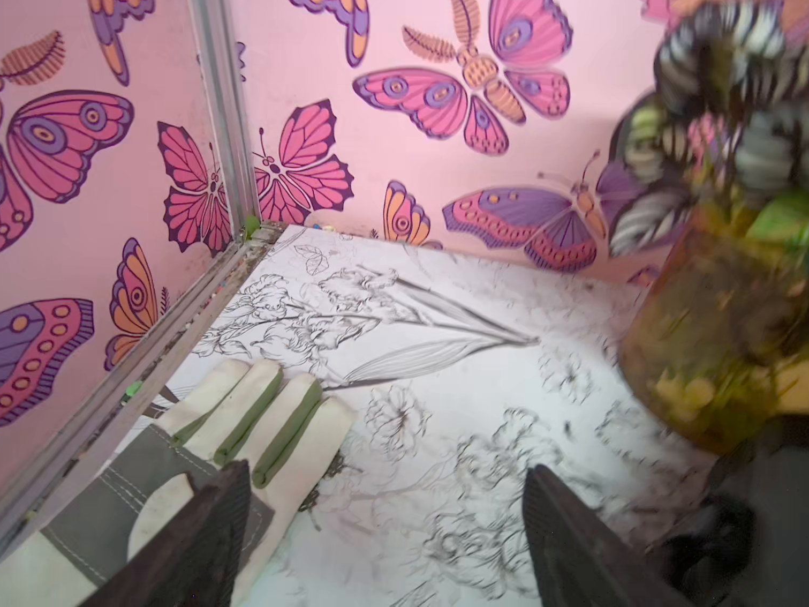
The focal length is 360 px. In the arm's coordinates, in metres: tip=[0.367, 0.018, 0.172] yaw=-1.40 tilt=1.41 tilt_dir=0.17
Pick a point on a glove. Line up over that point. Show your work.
Glove: at (236, 426)
Where the gripper would land: below the picture
Offset right in the picture ≈ -0.112 m
Offset up in the picture ≈ 0.117 m
Picture right, in the arm's axes = (cos(yaw), sin(yaw)) = (cos(-1.40), sin(-1.40)) = (0.170, -0.985)
Picture up, in the arm's axes = (-sin(yaw), cos(yaw)) = (0.985, 0.170)
Move = offset right × picture right + offset up × picture up = -0.112 × (0.170, -0.985) + 0.117 × (0.985, 0.170) = (0.096, 0.130) m
New position = tip + move = (0.367, 0.018) + (0.096, 0.130) = (0.463, 0.148) m
Distance to move = √(0.096² + 0.130²) = 0.162 m
Lined up to begin with (within 0.02 m)? 0.162 ≥ 0.02, so no
